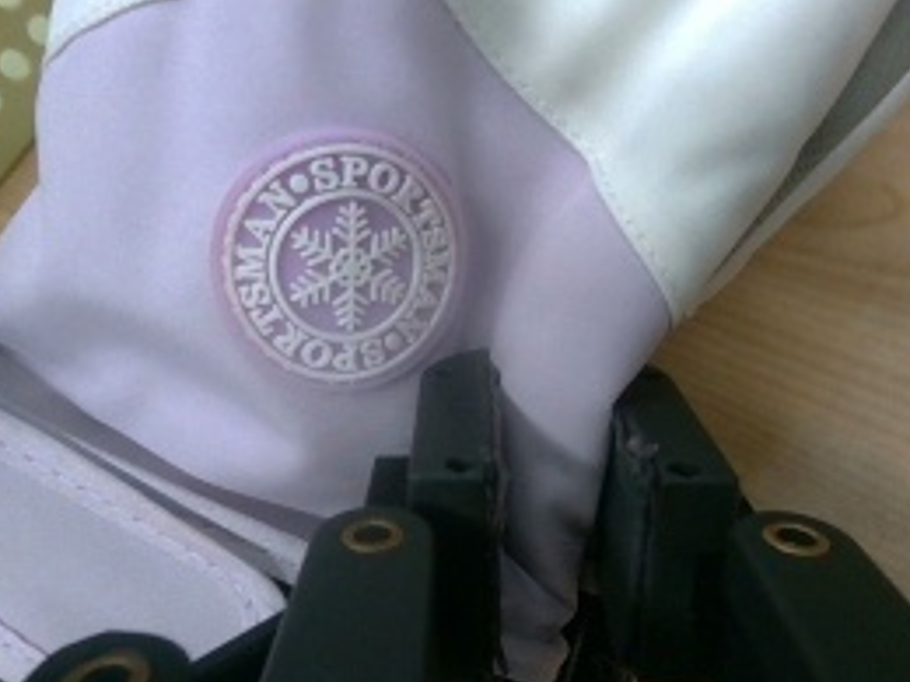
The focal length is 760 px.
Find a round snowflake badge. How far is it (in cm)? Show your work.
Pixel: (341, 260)
Endpoints: (263, 349), (418, 168)
Apparent span = sqrt((418 - 263)^2 + (349 - 168)^2) = 238 px
Real span ≈ 2.8 cm
Depth = focal length * real span / apparent span = 760 * 2.8 / 238 = 8.9 cm
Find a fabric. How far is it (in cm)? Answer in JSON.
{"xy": [547, 491], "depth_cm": 9.3}
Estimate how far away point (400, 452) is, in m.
0.098
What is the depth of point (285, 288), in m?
0.088
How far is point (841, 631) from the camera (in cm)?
5.9
